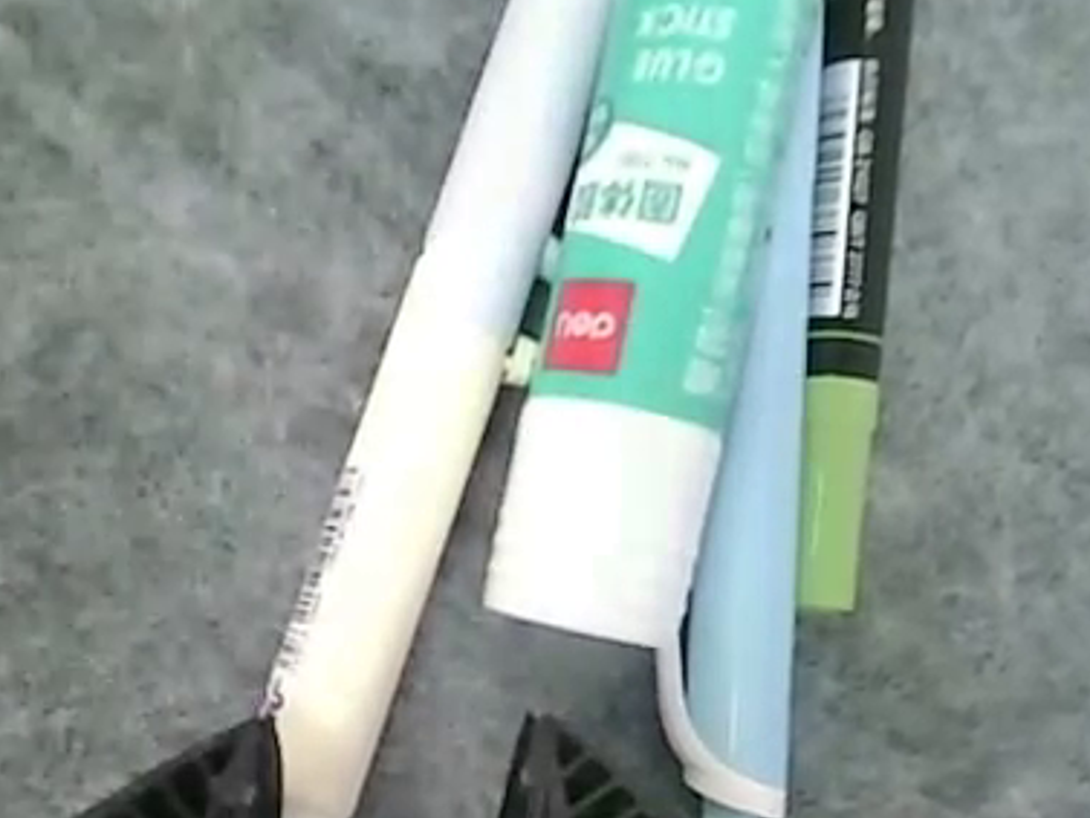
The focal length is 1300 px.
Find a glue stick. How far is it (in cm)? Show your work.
Pixel: (712, 18)
Opposite edges: (568, 215), (749, 255)
Size in pixels = sqrt((749 - 568)^2 + (255 - 215)^2) = 185 px
Actual size ≈ 1.8 cm
Depth = focal length * actual size / size in pixels = 1300 * 1.8 / 185 = 12.6 cm
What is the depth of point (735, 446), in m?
0.131
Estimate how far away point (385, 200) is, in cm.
14.0
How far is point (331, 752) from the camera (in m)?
0.130
